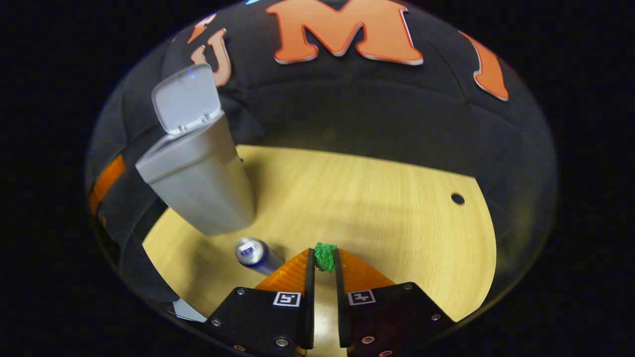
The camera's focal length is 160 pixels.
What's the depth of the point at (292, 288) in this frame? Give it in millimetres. The point at (292, 288) sits 86 millimeters from the camera.
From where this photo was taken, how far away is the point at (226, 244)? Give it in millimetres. From the lens, the point at (226, 244) is about 357 millimeters away.
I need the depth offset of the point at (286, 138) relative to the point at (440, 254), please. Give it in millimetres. The range offset of the point at (286, 138) beyond the point at (440, 254) is 319 millimeters.
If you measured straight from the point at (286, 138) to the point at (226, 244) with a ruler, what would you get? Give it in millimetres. In the real scene, the point at (286, 138) and the point at (226, 244) are separated by 444 millimeters, point to point.
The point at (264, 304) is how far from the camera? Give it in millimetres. By my estimate, the point at (264, 304) is 62 millimeters from the camera.
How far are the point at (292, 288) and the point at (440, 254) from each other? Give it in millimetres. A straight line from the point at (292, 288) to the point at (440, 254) would be 327 millimeters long.
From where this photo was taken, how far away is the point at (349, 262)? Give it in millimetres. Looking through the camera, the point at (349, 262) is about 118 millimeters away.
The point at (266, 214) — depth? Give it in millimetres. By my estimate, the point at (266, 214) is 402 millimeters from the camera.
